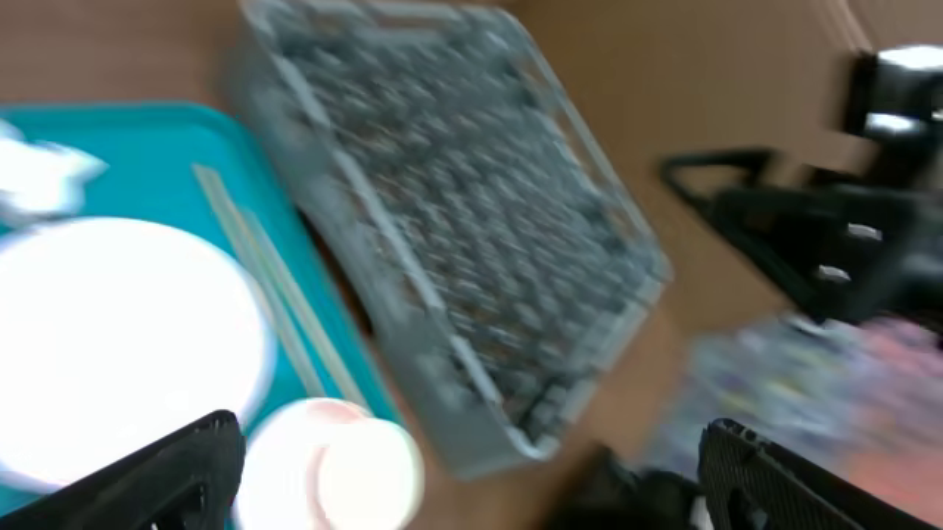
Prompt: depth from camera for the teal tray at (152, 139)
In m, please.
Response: approx. 0.407 m

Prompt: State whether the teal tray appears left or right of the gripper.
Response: left

